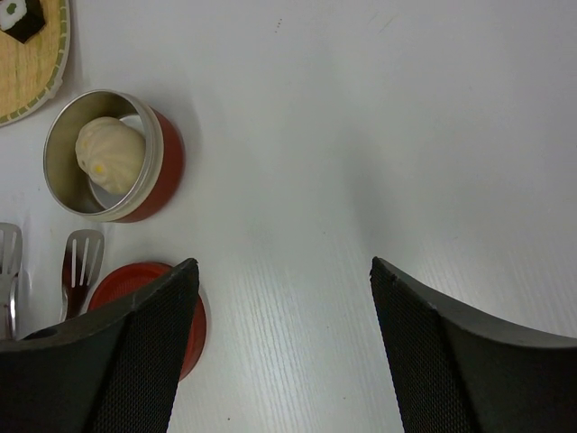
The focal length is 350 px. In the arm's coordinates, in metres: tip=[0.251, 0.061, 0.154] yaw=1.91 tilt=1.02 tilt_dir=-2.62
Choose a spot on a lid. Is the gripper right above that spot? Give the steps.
Lid: at (135, 275)
Where the gripper would land: (334, 264)
Gap right in the picture ~ -0.181 m
Gap up in the picture ~ -0.010 m
Picture right, in the arm's axes = (cos(yaw), sin(yaw)) = (cos(1.91), sin(1.91)) = (-0.333, 0.943)
Picture up, in the arm's axes = (-sin(yaw), cos(yaw)) = (-0.943, -0.333)
Move = gap right * picture right + gap up * picture up = -0.181 * (-0.333, 0.943) + (-0.010) * (-0.943, -0.333) = (0.070, -0.167) m
Goal = tip + move = (0.251, 0.061) + (0.070, -0.167) = (0.321, -0.106) m
Distance to move = sqrt(0.070**2 + (-0.167)**2) = 0.181 m
Lined up (within 0.02 m)? 0.181 >= 0.02, so no
